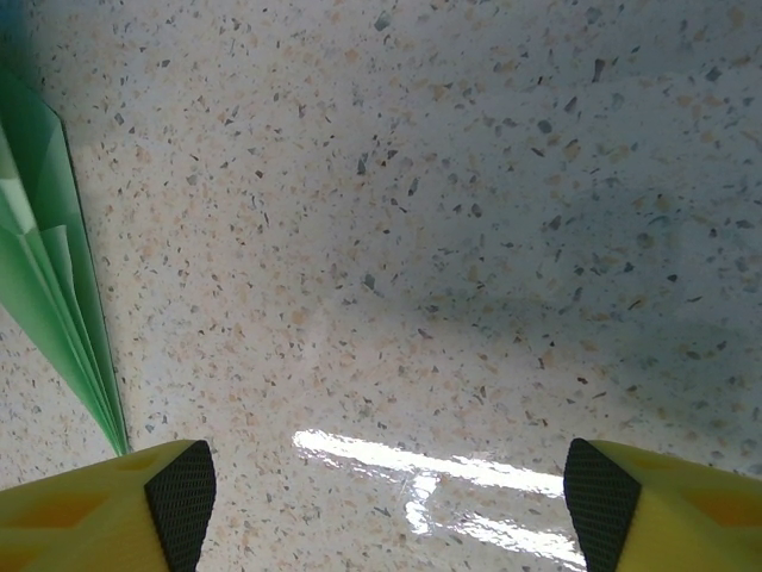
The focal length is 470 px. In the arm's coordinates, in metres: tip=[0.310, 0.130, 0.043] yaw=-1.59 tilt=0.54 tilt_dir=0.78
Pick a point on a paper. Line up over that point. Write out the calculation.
Paper: at (49, 288)
Spot straight below the gripper: (442, 407)
Error right in the picture: about -0.157 m
Error up in the picture: about 0.029 m
Picture right, in the arm's axes = (cos(yaw), sin(yaw)) = (cos(-1.59), sin(-1.59)) = (-0.019, -1.000)
Picture up, in the arm's axes = (-sin(yaw), cos(yaw)) = (1.000, -0.019)
Move = error right * picture right + error up * picture up = -0.157 * (-0.019, -1.000) + 0.029 * (1.000, -0.019) = (0.032, 0.156) m
New position = tip + move = (0.310, 0.130) + (0.032, 0.156) = (0.342, 0.286) m
Length of the move = sqrt(0.032^2 + 0.156^2) = 0.159 m
Lined up before moving (within 0.02 m)? 0.159 >= 0.02, so no
